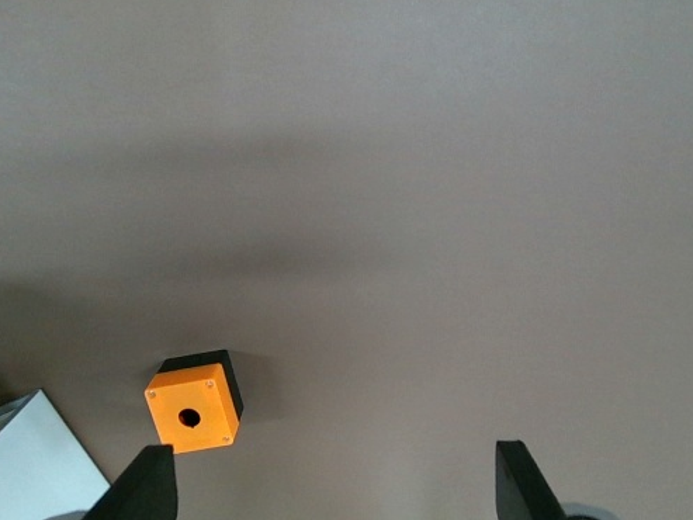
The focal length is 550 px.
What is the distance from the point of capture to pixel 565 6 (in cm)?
48.7

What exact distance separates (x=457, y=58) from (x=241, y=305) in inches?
13.07

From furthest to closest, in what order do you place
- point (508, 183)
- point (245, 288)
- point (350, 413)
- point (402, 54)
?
point (350, 413) → point (245, 288) → point (508, 183) → point (402, 54)

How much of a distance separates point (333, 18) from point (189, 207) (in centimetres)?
23.0

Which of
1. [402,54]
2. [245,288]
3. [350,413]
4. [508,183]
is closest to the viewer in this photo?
[402,54]

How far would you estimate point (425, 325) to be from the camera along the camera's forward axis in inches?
23.29

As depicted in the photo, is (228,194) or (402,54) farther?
(228,194)

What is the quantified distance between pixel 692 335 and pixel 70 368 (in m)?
0.694

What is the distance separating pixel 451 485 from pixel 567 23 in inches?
20.85

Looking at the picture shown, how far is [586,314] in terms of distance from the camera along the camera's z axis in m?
0.586

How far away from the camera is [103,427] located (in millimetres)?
634

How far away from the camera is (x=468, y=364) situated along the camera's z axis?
0.607m

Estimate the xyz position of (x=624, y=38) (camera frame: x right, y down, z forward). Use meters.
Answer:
(0.263, -0.209, 0.495)

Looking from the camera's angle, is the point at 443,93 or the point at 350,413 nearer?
the point at 443,93

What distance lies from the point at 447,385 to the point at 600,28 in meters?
0.400

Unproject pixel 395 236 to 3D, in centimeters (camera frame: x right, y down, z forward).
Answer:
(5.1, -2.4, 56.0)

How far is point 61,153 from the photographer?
536 millimetres

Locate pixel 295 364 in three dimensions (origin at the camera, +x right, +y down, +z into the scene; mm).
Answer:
(-56, 116, 608)

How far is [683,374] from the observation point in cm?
60.9

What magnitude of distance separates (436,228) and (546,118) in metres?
0.152

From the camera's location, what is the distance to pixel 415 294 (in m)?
0.580

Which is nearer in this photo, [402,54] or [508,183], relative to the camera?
[402,54]

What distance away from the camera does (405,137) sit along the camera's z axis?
528mm
